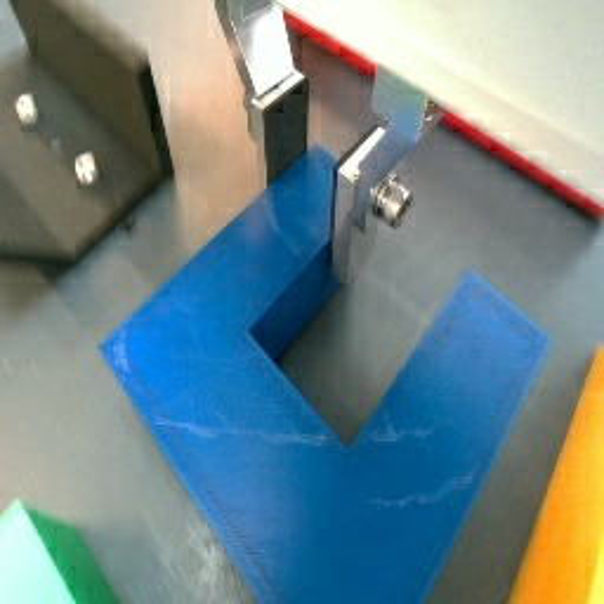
[request] Depth estimate for the surface at (x=239, y=27), please.
[reply] Roughly 11.6 cm.
[request] Estimate depth: the surface at (x=312, y=527).
[reply] Roughly 9.3 cm.
[request] What is the distance between the surface at (x=312, y=527) and the surface at (x=185, y=220), measured point to point?
[reply] Roughly 12.4 cm.
[request] How far off is the surface at (x=399, y=586) from whoever took this picture?
[reply] Roughly 8.7 cm.
[request] depth from camera for the surface at (x=185, y=220)
[reply] Roughly 17.6 cm.
[request] At what distance from the camera does the surface at (x=546, y=522) appear?
[reply] Roughly 12.2 cm.
